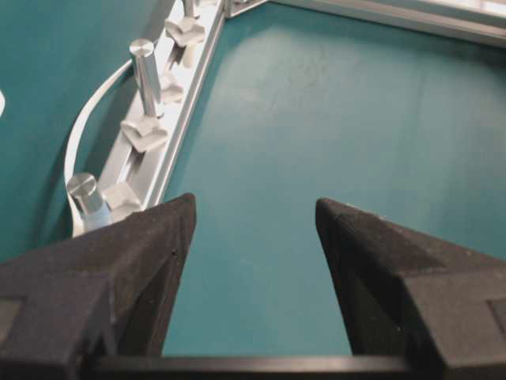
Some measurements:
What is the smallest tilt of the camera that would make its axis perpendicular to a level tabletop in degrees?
Around 28 degrees
